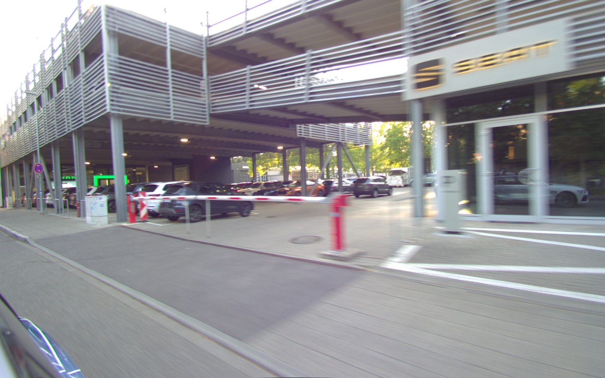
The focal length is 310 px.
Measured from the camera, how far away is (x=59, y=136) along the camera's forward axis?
17.7 meters

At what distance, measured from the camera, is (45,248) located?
8.70 metres

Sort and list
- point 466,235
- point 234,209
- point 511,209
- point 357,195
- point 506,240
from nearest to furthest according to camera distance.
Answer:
1. point 506,240
2. point 466,235
3. point 511,209
4. point 234,209
5. point 357,195

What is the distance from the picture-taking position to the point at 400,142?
4895 cm

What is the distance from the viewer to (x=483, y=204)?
308 inches

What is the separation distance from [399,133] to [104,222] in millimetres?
38986

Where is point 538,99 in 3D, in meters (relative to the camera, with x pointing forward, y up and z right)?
(6.97, 1.90, 5.34)

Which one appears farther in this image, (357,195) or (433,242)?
(357,195)

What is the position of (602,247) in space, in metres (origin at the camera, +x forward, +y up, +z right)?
(5.09, -0.93, 4.94)

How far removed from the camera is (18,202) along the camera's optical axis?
30.0m

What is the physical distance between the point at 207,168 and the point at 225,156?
5.23m

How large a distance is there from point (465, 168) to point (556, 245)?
3058mm

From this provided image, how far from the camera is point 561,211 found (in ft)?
22.7

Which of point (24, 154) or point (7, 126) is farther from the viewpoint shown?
point (7, 126)

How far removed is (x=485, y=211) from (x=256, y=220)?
292 inches

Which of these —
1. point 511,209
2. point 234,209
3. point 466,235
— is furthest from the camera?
point 234,209

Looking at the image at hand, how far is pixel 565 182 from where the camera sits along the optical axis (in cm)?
2014

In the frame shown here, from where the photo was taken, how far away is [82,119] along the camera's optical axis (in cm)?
1629

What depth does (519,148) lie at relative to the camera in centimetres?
2003

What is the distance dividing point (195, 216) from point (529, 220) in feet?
33.7

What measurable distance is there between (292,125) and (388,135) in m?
25.2

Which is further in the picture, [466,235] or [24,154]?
[24,154]

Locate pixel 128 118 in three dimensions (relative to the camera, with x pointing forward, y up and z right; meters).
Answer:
(17.30, 3.70, -9.30)
